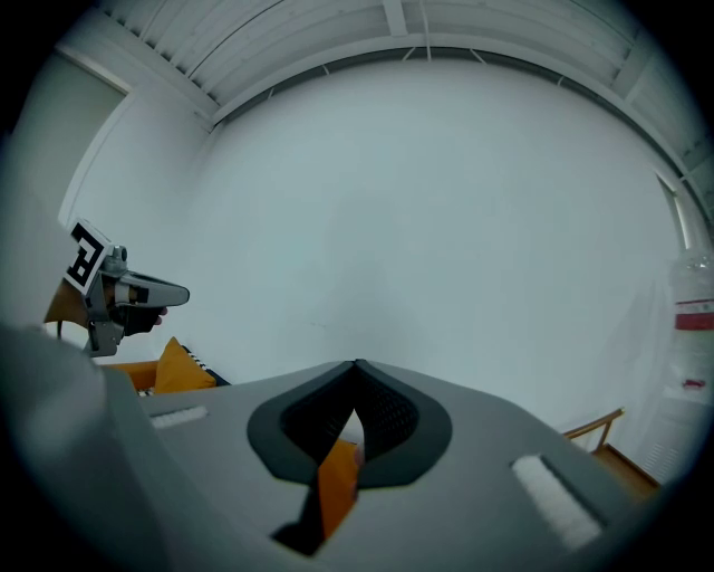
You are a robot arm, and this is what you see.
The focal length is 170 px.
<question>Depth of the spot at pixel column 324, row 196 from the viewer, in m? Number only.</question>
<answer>0.574</answer>
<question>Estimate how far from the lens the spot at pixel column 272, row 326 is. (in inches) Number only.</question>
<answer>22.0</answer>
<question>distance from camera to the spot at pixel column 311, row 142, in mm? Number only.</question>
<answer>652</answer>
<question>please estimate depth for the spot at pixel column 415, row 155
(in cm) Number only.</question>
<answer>49.2</answer>
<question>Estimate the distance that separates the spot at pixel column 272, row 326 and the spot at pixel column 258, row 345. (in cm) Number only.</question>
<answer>11.3</answer>
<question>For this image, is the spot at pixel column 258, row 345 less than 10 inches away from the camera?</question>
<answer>no</answer>
